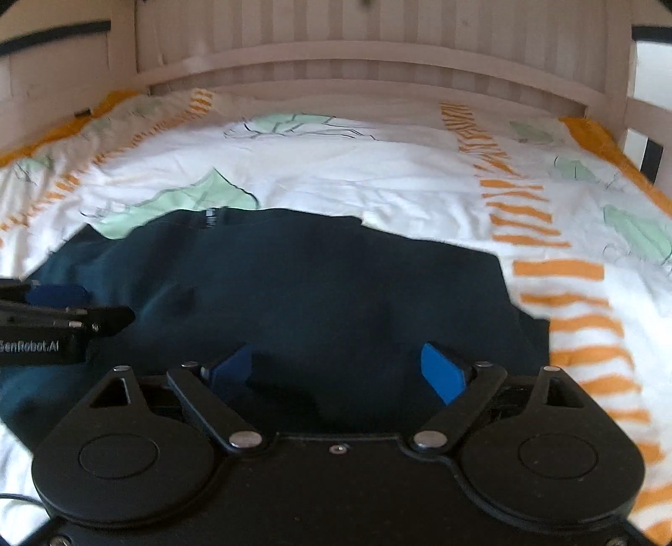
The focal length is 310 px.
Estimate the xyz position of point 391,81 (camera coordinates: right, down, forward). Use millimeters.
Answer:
(158, -600, 821)

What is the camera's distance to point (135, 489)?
0.116 ft

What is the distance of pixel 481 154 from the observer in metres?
0.491

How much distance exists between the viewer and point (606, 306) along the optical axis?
0.185 m

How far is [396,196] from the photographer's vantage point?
34.6 centimetres

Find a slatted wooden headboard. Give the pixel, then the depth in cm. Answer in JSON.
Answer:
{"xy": [357, 54], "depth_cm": 78.6}

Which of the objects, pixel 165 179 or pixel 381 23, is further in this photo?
pixel 381 23

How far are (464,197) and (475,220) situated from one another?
5.4 centimetres

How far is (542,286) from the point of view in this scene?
0.701 feet

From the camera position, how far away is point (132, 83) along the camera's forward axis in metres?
0.890

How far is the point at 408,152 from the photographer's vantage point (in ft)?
1.390

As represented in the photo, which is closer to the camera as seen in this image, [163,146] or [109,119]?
[163,146]

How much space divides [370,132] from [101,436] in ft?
1.938

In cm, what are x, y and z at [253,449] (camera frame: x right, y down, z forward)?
(-1.7, 3.4, 5.3)

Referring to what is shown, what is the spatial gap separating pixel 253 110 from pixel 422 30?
57.5cm

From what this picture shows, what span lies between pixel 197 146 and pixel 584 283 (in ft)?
1.844

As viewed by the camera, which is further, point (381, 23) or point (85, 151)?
point (381, 23)

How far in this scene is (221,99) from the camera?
851 millimetres
